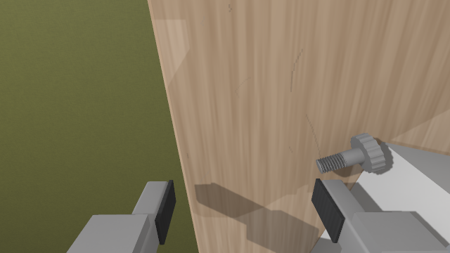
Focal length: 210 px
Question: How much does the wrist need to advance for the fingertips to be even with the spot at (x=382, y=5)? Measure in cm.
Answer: About 0.9 cm.

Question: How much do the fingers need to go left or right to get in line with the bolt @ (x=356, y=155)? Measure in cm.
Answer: Right 5.4 cm.

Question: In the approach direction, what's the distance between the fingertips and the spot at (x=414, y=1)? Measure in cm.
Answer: About 0.9 cm.

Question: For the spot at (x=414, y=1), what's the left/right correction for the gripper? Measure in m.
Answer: Right 0.066 m.

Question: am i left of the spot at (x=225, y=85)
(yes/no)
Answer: No.

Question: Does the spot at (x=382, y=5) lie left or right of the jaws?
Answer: Right.

